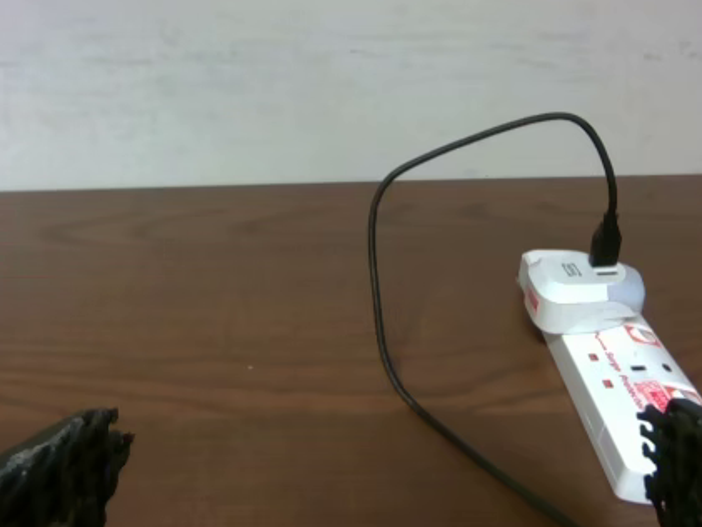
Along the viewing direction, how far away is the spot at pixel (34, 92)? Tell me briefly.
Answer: About 58.1cm.
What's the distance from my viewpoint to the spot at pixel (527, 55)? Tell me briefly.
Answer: Somewhere near 54.0cm.
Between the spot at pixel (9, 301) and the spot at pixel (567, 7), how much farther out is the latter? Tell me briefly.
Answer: Approximately 6.9cm.
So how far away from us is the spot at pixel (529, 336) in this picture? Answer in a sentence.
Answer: The depth is 36.8cm.
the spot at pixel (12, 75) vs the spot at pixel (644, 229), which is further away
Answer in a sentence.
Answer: That's the spot at pixel (12, 75).
